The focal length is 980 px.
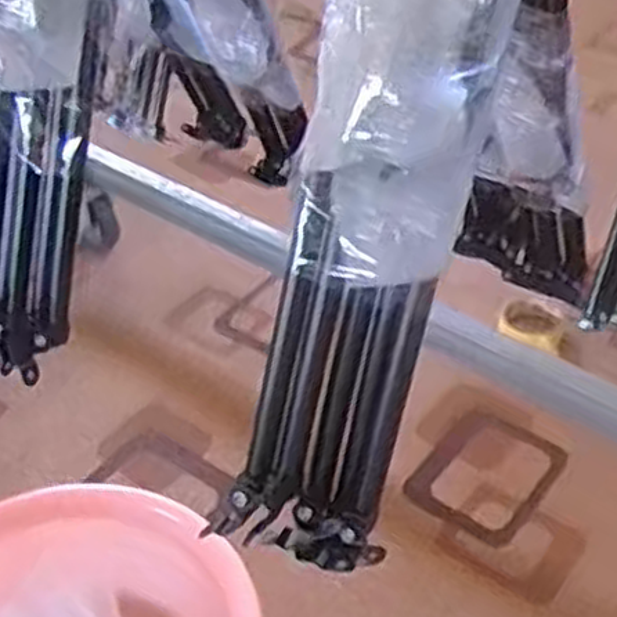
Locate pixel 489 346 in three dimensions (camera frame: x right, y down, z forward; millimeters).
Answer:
(226, 49, 1264)

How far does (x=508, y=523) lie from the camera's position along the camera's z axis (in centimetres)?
113.2

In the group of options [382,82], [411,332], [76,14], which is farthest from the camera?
[76,14]

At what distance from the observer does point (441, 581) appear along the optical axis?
1.07m

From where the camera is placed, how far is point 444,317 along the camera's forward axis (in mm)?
1261

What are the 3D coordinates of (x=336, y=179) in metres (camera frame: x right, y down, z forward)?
(0.009, -0.042, 0.320)

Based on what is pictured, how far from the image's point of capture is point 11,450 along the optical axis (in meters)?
1.23

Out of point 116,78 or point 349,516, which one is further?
point 116,78

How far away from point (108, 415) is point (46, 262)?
838 millimetres

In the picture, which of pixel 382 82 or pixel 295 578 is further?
pixel 295 578

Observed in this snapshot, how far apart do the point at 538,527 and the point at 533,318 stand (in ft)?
1.12

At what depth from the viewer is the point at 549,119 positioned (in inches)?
23.05

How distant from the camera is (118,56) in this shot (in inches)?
33.98

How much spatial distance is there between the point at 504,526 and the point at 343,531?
0.82m

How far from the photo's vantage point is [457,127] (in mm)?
291

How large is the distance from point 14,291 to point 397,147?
216mm

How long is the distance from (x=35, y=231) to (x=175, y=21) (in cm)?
43.1

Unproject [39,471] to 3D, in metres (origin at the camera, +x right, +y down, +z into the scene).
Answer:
(-0.340, 0.206, 1.209)

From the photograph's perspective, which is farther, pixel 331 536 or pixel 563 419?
pixel 563 419

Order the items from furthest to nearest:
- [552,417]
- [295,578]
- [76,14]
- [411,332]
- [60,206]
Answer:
1. [552,417]
2. [295,578]
3. [60,206]
4. [76,14]
5. [411,332]

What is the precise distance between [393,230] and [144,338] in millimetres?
1096

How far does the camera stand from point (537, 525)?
1.13 m

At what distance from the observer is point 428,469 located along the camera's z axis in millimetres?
1190
